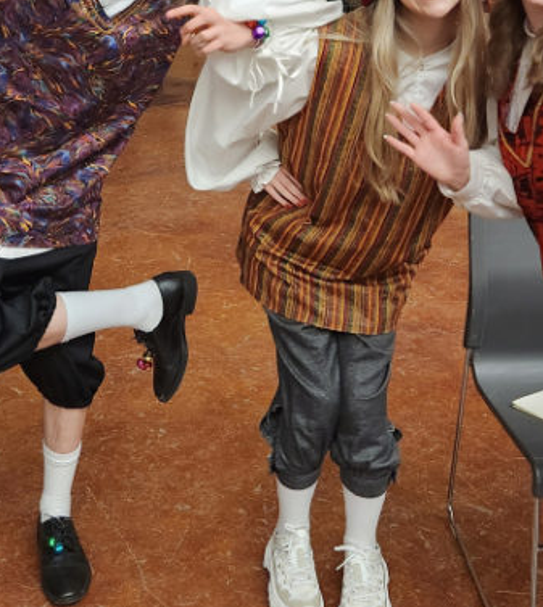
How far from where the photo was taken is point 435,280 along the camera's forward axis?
172 inches

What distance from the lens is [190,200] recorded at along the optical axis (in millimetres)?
5303

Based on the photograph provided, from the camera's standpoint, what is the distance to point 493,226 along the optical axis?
248 centimetres

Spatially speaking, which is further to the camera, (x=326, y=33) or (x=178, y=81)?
(x=178, y=81)

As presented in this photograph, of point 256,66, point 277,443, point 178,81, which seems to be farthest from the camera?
point 178,81

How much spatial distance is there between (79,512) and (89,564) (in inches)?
10.4

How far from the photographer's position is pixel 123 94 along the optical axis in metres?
2.08

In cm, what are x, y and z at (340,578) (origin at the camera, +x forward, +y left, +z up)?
(244, -15, -59)

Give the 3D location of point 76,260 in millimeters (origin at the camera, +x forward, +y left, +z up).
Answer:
(2257, 396, 89)

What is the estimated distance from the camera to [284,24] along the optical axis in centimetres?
195

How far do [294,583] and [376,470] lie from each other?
29cm

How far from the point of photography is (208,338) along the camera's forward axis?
3.71m

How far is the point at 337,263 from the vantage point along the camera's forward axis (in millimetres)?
2107

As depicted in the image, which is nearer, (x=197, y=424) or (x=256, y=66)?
(x=256, y=66)

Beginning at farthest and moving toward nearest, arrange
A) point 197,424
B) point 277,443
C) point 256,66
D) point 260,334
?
1. point 260,334
2. point 197,424
3. point 277,443
4. point 256,66

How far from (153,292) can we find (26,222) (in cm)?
45

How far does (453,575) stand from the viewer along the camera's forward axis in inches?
97.4

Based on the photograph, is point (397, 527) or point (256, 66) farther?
point (397, 527)

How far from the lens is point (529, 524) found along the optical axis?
2697 millimetres

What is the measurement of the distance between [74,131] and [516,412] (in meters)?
1.02

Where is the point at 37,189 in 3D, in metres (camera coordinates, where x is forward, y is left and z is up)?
(2.08, 0.44, 0.22)

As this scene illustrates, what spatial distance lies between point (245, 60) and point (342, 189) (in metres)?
0.29

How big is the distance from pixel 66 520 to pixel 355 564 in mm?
643
